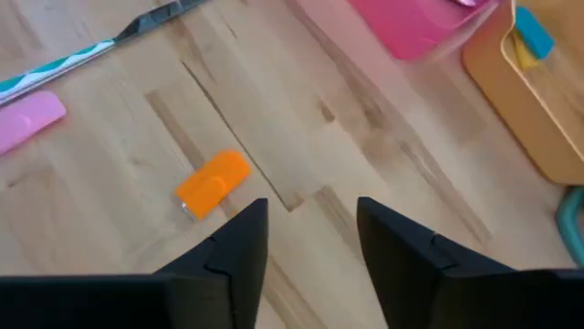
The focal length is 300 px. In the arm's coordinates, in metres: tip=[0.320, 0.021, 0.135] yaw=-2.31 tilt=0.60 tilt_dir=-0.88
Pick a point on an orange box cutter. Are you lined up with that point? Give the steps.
Orange box cutter: at (207, 186)
Going straight down, the gripper lands at: (286, 223)
Error right in the image ≈ -0.065 m
Error up in the image ≈ 0.028 m
Image right, in the arm's axes = (cos(yaw), sin(yaw)) = (cos(-2.31), sin(-2.31)) = (-0.674, -0.739)
Image up, in the arm's axes = (-sin(yaw), cos(yaw)) = (0.739, -0.674)
Move = error right × image right + error up × image up = -0.065 × (-0.674, -0.739) + 0.028 × (0.739, -0.674) = (0.065, 0.029) m
Goal = tip + move = (0.320, 0.021) + (0.065, 0.029) = (0.385, 0.050) m
Distance to move = √(0.065² + 0.029²) = 0.071 m
Lined up (within 0.02 m)? 0.071 ≥ 0.02, so no
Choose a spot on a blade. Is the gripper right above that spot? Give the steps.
Blade: at (149, 21)
Going straight down, the gripper lands at: (286, 223)
Error right in the image ≈ -0.129 m
Error up in the image ≈ 0.179 m
Image right, in the arm's axes = (cos(yaw), sin(yaw)) = (cos(-2.31), sin(-2.31)) = (-0.674, -0.739)
Image up, in the arm's axes = (-sin(yaw), cos(yaw)) = (0.739, -0.674)
Move = error right × image right + error up × image up = -0.129 × (-0.674, -0.739) + 0.179 × (0.739, -0.674) = (0.219, -0.025) m
Goal = tip + move = (0.320, 0.021) + (0.219, -0.025) = (0.539, -0.004) m
Distance to move = √(0.219² + (-0.025)²) = 0.220 m
Lined up (within 0.02 m)? 0.220 ≥ 0.02, so no
